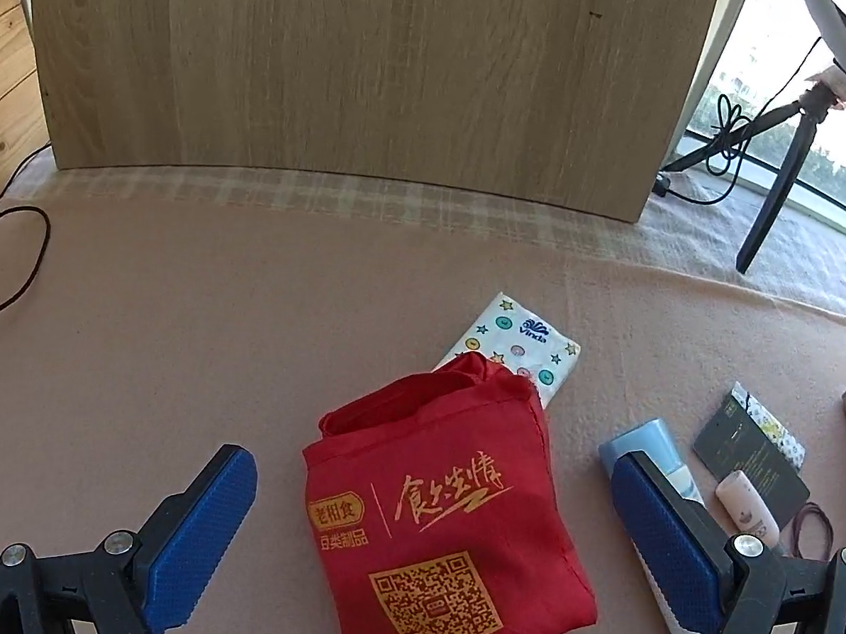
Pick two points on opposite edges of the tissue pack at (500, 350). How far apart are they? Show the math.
Physical size ≈ 5.4 cm
Opposite edges: (468, 329), (559, 389)
Apparent size = √((559 - 468)² + (389 - 329)²) = 109 px
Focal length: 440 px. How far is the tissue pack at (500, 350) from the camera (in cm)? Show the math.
Depth = focal length · physical size / apparent size = 440 · 5.4 / 109 = 21.8 cm
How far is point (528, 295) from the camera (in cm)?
26.6
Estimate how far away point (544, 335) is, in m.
0.22
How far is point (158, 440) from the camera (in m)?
0.19
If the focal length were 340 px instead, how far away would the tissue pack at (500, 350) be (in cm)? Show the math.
Depth = focal length · physical size / apparent size = 340 · 5.4 / 109 = 16.8 cm
